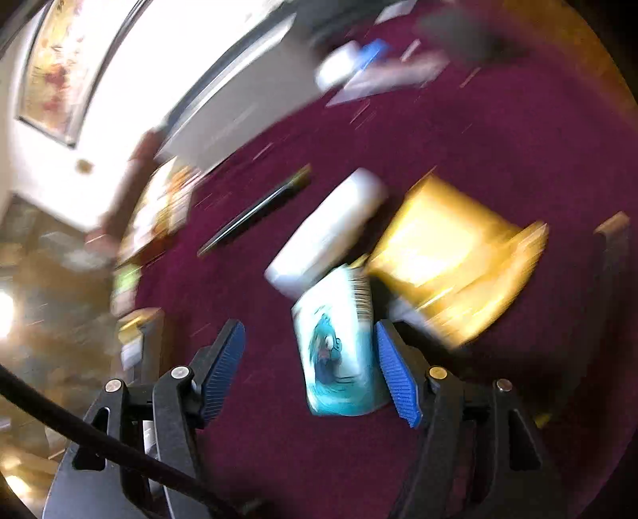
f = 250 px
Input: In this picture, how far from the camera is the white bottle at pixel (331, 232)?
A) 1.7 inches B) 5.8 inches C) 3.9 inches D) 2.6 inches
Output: B) 5.8 inches
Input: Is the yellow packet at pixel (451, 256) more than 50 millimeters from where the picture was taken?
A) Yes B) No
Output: A) Yes
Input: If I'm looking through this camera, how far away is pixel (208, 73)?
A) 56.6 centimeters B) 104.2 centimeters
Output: B) 104.2 centimeters
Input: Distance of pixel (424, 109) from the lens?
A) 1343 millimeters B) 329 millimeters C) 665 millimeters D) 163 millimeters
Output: D) 163 millimeters
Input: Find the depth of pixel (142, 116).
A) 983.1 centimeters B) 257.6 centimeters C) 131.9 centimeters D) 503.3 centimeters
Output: C) 131.9 centimeters
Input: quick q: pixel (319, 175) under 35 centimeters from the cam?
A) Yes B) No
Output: A) Yes
